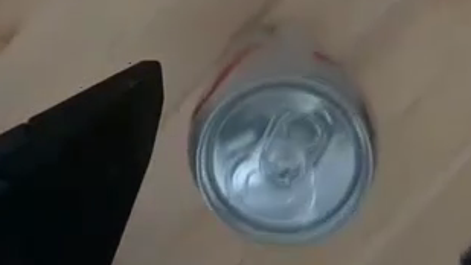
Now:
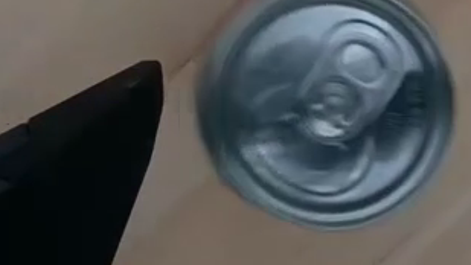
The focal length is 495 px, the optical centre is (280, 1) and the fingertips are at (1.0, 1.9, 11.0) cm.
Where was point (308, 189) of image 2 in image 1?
[274, 223]
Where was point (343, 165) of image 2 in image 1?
[298, 198]
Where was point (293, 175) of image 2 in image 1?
[262, 214]
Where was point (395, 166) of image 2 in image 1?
[337, 194]
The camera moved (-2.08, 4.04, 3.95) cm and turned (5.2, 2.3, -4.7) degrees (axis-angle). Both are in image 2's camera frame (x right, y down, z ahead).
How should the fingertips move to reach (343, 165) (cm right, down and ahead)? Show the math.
In image 1: (298, 198)
Lens distortion: small
With the camera's turn undone = (298, 198) rotated by (-5.2, -2.3, 4.7) degrees = (260, 252)
Disparity in y = 252 - 165 = 87 px
Pixels from centre = 252 - 1 = 251 px
Depth = (focal length · move down - pixels from centre · move ahead) / disparity = (495 · 4.04 - 251 · 3.95) / 87 = (1999.8 - 991.45) / 87 = 1008.35 / 87 = 11.6 cm
Right of the camera = (x - centre x) · depth / focal length = (343 - 280) · 11.6 / 495 = 1.5 cm
Down from the camera = (y - centre y) · depth / focal length = (165 - 1) · 11.6 / 495 = 3.8 cm
Offset = (right, down, depth) - fingertips = (1.5, 3.8, 11.6) - (1.0, 1.9, 11.0) = (0.5, 1.9, 0.6) cm
Between the fingers? no
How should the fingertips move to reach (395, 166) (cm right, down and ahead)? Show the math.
In image 1: (337, 194)
Lens distortion: small
With the camera's turn undone = (337, 194) rotated by (-5.2, -2.3, 4.7) degrees = (300, 250)
Disparity in x = 300 - 395 = -95 px
Pixels from centre = 300 - 280 = 20 px
Depth = (focal length · move right - pixels from centre · move ahead) / disparity = (495 · (-2.08) - 20 · 3.95) / (-95) = (-1029.6 - 79) / (-95) = -1108.6 / (-95) = 11.7 cm
Right of the camera = (x - centre x) · depth / focal length = (395 - 280) · 11.7 / 495 = 2.7 cm
Down from the camera = (y - centre y) · depth / focal length = (166 - 1) · 11.7 / 495 = 3.9 cm
Offset = (right, down, depth) - fingertips = (2.7, 3.9, 11.7) - (1.0, 1.9, 11.0) = (1.7, 2.0, 0.7) cm
Between the fingers? no
